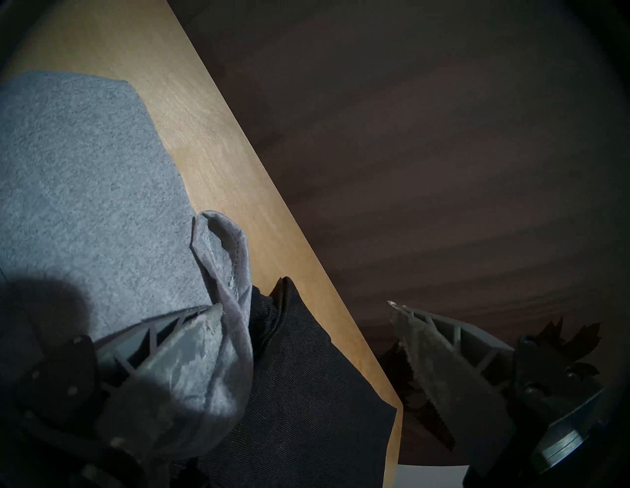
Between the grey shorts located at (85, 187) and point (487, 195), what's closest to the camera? the grey shorts located at (85, 187)
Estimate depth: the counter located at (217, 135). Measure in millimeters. 220 millimeters
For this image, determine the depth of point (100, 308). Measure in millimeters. 88 millimeters
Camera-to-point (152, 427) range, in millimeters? 55 millimeters
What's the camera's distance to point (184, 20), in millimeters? 587 millimeters
